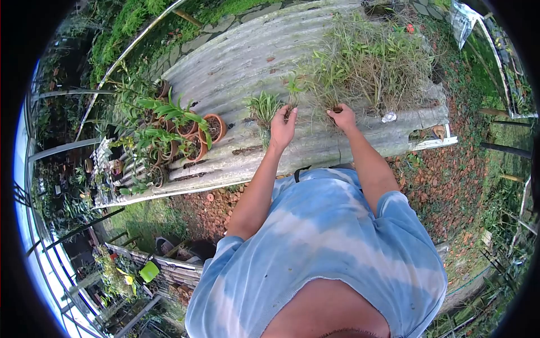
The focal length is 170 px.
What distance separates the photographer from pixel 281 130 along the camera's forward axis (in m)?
0.473

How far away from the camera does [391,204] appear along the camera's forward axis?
0.284m

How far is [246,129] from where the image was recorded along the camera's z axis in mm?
837

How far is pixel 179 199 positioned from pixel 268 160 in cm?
173.0

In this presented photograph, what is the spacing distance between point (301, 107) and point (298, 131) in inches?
4.57

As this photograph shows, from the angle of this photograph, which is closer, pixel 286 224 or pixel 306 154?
pixel 286 224

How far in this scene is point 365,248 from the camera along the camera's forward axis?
0.675 ft

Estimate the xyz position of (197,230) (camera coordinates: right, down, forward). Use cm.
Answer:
(-95.0, 66.0, 176.6)

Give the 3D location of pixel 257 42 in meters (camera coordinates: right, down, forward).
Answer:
(-0.118, -0.691, 0.723)

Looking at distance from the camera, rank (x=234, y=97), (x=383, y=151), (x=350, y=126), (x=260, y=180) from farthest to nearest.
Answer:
1. (x=234, y=97)
2. (x=383, y=151)
3. (x=350, y=126)
4. (x=260, y=180)

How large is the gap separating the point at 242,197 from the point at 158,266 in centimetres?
170.0

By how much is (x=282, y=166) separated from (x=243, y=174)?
21.2cm

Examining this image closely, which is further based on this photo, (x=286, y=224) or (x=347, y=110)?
(x=347, y=110)

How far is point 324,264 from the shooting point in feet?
0.620

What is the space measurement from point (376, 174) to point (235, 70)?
0.840 metres

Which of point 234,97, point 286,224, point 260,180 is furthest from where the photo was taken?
point 234,97

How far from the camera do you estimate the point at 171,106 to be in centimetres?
59.6

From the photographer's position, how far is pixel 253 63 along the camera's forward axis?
2.489 ft

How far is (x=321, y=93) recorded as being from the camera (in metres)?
0.648

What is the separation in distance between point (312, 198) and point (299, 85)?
0.556m

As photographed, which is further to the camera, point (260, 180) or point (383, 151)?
point (383, 151)

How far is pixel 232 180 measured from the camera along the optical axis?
36.20 inches

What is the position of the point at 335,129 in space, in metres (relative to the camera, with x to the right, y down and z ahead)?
(0.236, -0.183, 0.692)
